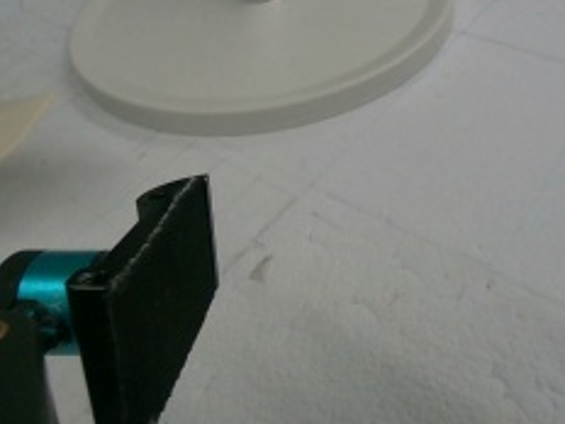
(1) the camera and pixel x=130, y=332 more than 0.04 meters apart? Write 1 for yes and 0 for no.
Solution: 1
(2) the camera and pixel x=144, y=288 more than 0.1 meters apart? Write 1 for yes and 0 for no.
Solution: 0
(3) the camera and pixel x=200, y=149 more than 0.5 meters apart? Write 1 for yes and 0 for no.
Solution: 0
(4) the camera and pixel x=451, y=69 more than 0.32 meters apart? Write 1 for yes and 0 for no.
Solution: 0
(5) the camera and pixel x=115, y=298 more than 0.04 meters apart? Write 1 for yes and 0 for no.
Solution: 1
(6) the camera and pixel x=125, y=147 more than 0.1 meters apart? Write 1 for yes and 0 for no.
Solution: 1
